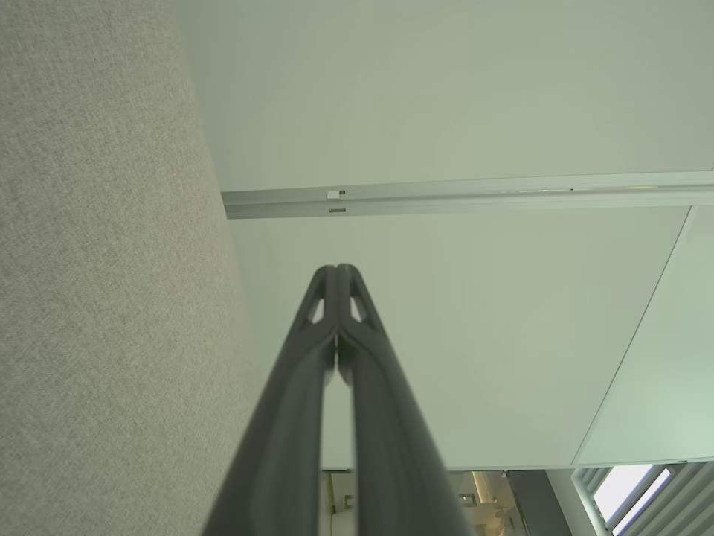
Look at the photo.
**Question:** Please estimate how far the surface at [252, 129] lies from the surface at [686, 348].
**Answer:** 1241mm.

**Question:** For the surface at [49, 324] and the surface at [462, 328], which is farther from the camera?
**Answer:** The surface at [462, 328].

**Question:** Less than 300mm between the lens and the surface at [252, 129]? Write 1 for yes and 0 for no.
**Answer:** 0

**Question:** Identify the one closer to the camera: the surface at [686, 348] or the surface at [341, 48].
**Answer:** The surface at [341, 48].

